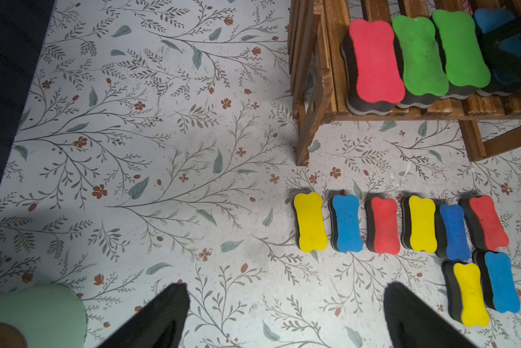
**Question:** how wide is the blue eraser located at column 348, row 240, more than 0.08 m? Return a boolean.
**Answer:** False

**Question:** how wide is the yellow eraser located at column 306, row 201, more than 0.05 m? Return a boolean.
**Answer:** False

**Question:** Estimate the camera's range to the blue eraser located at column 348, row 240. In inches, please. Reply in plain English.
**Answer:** The distance from the camera to the blue eraser located at column 348, row 240 is 10.8 in.

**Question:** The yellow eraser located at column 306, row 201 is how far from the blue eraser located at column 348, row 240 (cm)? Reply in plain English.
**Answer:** In the real scene, the blue eraser located at column 348, row 240 and the yellow eraser located at column 306, row 201 are separated by 7.2 cm, point to point.

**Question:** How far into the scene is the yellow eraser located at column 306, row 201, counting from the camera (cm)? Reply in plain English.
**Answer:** Along the camera's viewing axis, the yellow eraser located at column 306, row 201 is 28.0 cm out.

